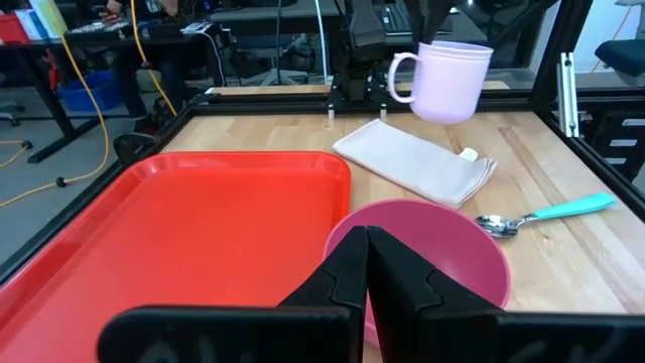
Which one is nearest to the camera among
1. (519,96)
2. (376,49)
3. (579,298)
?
(579,298)

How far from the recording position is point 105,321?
326 mm

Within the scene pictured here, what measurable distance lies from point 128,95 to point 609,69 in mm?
3484

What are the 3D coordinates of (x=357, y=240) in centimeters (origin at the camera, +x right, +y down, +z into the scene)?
(0.9, 1.6, 9.1)

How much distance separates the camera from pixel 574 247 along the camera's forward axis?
0.37m

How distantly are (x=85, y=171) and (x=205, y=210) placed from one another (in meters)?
2.12

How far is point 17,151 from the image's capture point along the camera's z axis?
234.8 centimetres

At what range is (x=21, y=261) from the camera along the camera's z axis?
37.0 centimetres

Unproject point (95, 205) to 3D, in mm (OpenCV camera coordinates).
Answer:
(-313, 28, 439)

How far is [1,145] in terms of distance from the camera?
2436 millimetres

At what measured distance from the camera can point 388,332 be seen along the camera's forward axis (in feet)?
0.25

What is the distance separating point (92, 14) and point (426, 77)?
2.55m

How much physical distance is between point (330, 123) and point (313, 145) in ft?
0.28

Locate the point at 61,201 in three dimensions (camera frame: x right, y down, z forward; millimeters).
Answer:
(-1497, 94, 1834)

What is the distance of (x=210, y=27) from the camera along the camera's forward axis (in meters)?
1.74

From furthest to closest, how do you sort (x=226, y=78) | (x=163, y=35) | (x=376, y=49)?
(x=226, y=78) → (x=163, y=35) → (x=376, y=49)

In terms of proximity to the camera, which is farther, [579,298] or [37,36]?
[37,36]

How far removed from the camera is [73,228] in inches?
15.93

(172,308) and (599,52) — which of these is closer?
(172,308)

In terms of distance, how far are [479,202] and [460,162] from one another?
3.54 inches

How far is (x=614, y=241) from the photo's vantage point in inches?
14.54

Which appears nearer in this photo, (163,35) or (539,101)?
(539,101)

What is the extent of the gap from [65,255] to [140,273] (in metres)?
0.10
